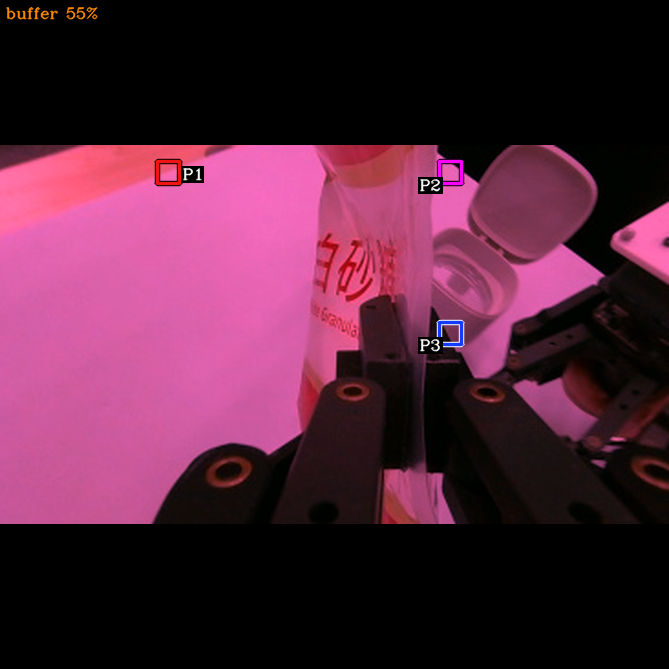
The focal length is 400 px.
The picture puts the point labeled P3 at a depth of 275 millimetres.
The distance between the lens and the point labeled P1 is 388 millimetres.
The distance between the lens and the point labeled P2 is 536 millimetres.
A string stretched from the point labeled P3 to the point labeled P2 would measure 351 millimetres.
